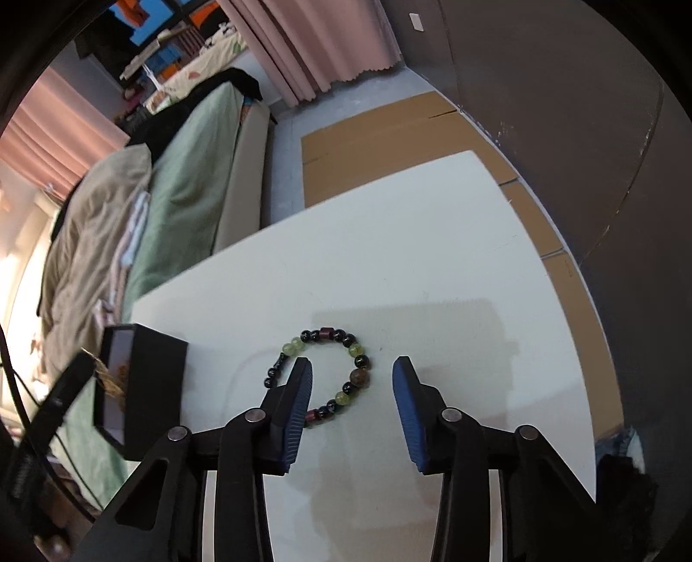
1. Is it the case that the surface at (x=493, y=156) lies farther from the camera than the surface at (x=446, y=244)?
Yes.
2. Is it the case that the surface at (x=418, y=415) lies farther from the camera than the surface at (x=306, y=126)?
No.
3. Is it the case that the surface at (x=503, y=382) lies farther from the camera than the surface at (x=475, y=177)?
No.
